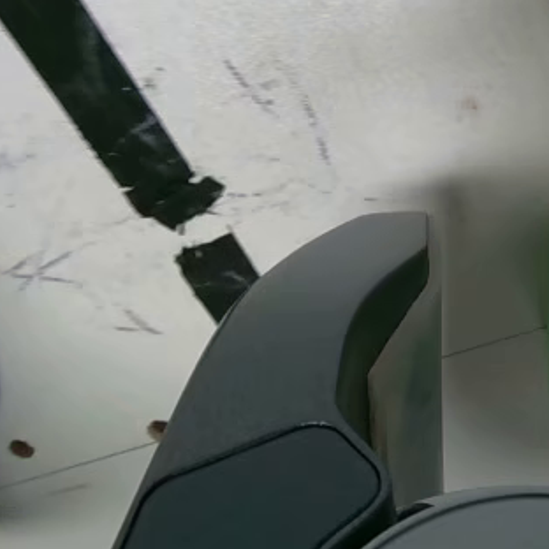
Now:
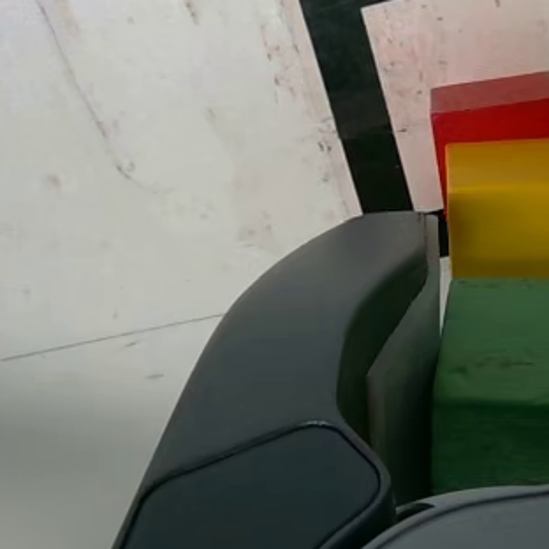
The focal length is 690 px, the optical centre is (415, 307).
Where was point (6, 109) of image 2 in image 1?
out of view
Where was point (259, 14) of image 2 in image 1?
out of view
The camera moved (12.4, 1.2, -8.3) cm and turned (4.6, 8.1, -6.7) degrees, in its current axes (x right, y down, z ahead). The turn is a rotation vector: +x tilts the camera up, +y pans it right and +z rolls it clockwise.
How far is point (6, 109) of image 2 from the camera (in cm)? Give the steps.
In image 1: out of view, so can't triangulate
Depth by eye ~ 23.2 cm
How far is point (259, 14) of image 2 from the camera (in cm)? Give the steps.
In image 1: out of view, so can't triangulate
Depth by eye ~ 21.7 cm
